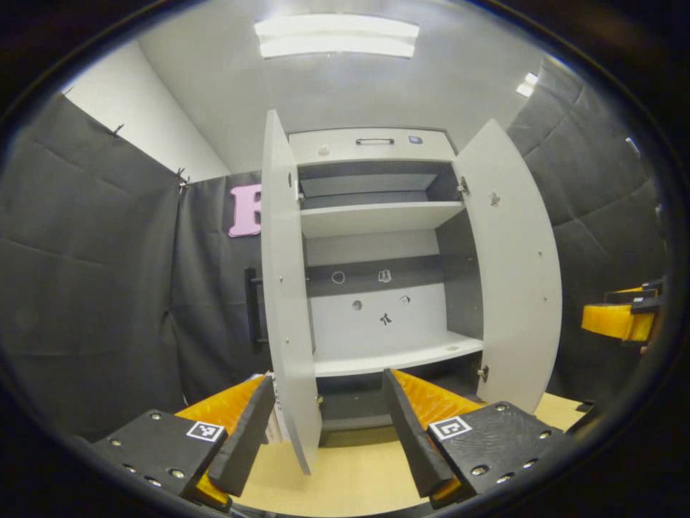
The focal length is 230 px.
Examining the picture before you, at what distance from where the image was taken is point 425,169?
2.310 ft

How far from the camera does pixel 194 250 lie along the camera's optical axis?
1.025 metres

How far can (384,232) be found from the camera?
34.70 inches

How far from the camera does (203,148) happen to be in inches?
77.59

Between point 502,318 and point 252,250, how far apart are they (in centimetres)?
108.1

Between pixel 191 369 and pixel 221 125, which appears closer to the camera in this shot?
pixel 191 369

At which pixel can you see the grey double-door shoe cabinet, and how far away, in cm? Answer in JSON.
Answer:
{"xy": [372, 148], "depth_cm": 62.7}

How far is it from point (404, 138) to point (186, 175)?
139.5 centimetres

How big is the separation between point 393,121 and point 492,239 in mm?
2339

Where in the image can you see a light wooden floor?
(356, 467)

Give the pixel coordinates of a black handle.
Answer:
[253,306]

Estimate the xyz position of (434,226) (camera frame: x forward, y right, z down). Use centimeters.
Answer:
(85.7, 35.7, -14.6)

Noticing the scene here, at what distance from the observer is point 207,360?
0.957 metres

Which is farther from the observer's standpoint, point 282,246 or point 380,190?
point 380,190

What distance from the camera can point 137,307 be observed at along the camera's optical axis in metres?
0.703

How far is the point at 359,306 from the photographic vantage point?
2.818 ft

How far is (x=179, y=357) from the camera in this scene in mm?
906

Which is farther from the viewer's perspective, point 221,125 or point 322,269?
point 221,125

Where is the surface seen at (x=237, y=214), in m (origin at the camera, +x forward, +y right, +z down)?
(1.091, -0.559, -0.267)

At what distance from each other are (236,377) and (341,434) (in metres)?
0.783
